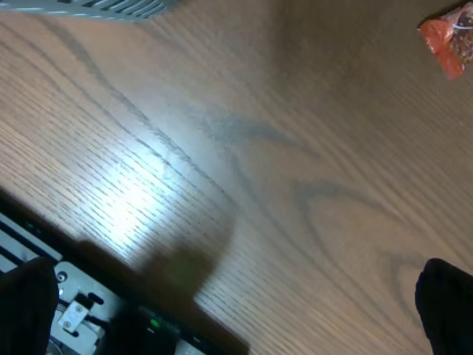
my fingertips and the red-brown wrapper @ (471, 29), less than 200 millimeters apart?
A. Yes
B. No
B
